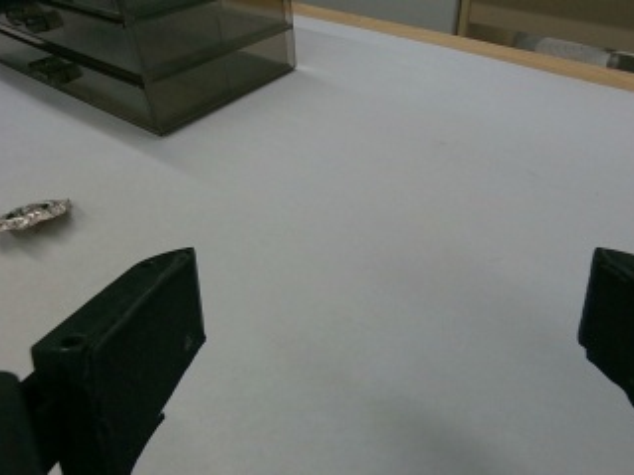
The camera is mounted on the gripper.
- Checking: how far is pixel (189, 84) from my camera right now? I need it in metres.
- around 0.28 m
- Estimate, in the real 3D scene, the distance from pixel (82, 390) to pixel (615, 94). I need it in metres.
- around 0.37 m
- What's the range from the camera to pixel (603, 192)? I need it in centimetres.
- around 22 cm
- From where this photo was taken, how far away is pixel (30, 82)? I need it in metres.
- around 0.36 m
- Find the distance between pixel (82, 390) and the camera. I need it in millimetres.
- around 61 mm
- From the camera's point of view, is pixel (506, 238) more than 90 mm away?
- yep
